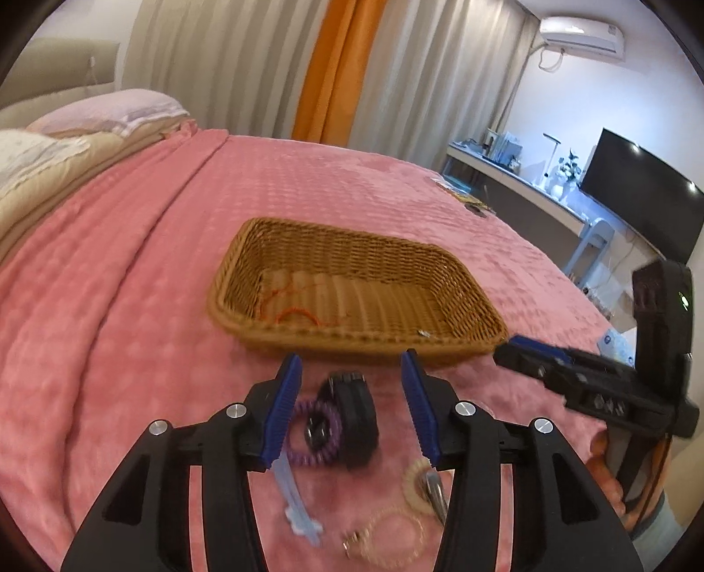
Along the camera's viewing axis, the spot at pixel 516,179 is 141 cm out.
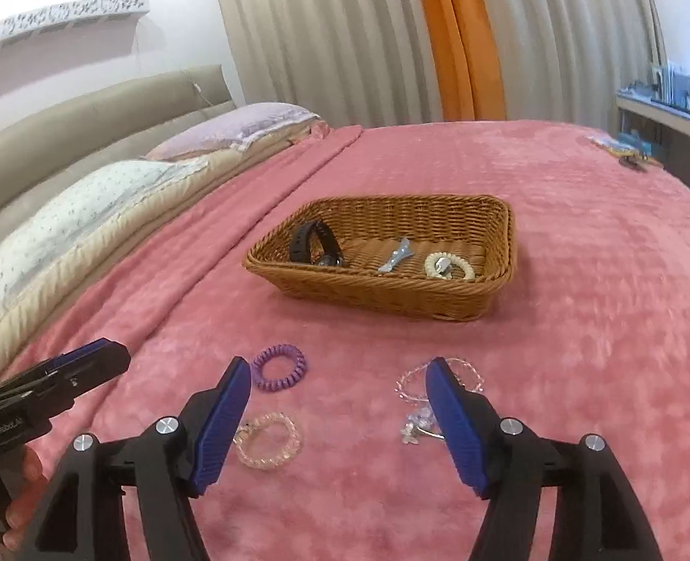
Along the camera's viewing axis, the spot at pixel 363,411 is 22 cm out.
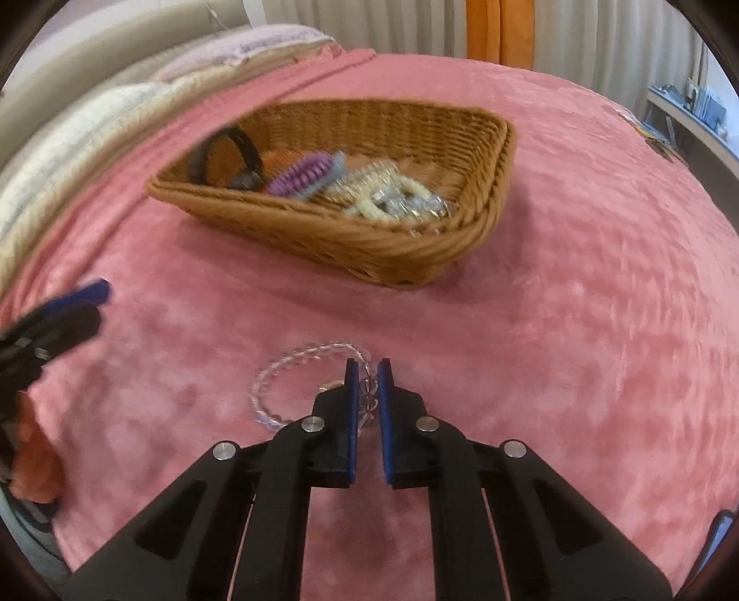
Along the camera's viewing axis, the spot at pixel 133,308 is 18 cm out.
